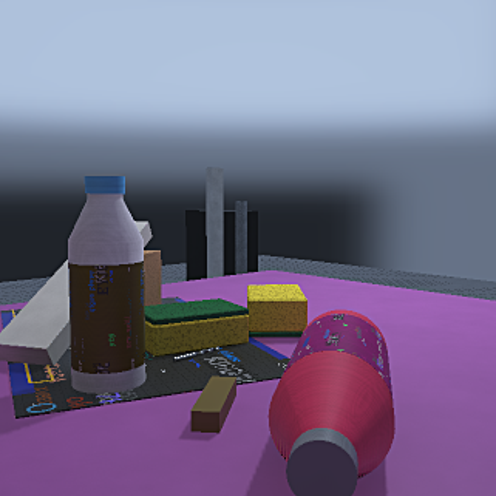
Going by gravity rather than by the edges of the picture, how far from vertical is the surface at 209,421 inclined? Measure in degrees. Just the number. 0
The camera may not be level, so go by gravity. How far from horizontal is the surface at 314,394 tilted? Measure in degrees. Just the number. 33
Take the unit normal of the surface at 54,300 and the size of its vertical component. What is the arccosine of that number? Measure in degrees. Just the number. 28
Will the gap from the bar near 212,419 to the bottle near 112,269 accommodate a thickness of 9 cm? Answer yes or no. No.
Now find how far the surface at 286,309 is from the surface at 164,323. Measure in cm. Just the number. 13
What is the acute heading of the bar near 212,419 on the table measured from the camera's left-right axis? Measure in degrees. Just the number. 82
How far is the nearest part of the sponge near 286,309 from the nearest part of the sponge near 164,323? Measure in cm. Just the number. 1
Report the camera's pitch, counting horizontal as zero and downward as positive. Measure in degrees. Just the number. 6
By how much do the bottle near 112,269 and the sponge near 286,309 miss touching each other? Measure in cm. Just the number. 15
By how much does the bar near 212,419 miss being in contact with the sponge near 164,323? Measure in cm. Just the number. 11
